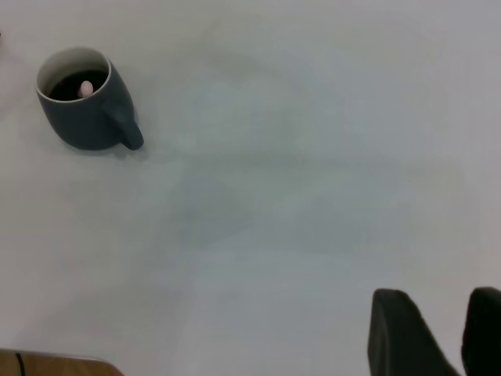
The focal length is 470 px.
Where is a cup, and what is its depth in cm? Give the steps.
Position in the image: (82, 117)
Edge pixels: (64, 50), (106, 148)
Apparent size = √((106 - 64)² + (148 - 50)²) = 107 px
True size ≈ 12.2 cm
Depth = focal length × true size / apparent size = 470 × 12.2 / 107 = 53.6 cm
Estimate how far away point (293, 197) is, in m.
0.55
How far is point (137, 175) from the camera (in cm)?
56.6
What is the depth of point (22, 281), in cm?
50.0
